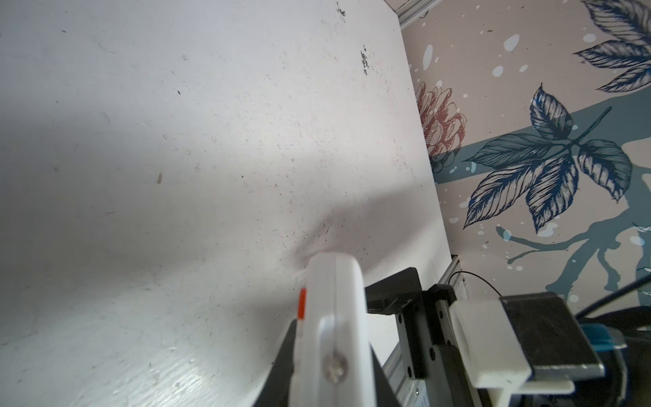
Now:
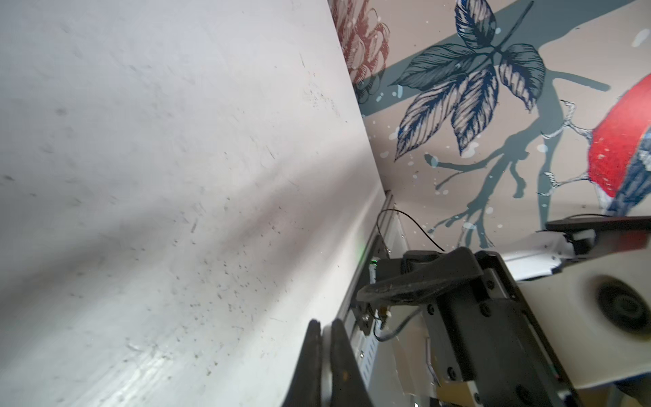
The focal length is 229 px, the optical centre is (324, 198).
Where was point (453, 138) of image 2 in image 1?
[528, 215]
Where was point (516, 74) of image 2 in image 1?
[597, 165]
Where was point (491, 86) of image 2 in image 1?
[570, 173]
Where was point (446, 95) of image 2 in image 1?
[520, 176]
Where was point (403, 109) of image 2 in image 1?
[475, 182]
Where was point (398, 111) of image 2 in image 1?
[470, 184]
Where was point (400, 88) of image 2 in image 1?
[473, 164]
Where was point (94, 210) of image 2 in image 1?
[295, 207]
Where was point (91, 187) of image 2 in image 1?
[295, 196]
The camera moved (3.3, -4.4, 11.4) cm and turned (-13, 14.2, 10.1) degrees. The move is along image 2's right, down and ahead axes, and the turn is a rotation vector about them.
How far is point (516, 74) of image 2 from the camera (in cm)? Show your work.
Same point in image 1: (597, 165)
Lens distortion: small, but non-square pixels can throw off triangulation
Estimated depth ≈ 47.1 cm
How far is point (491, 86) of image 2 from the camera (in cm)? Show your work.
Same point in image 1: (570, 173)
Lens distortion: small, but non-square pixels can throw off triangulation
Estimated depth ≈ 49.5 cm
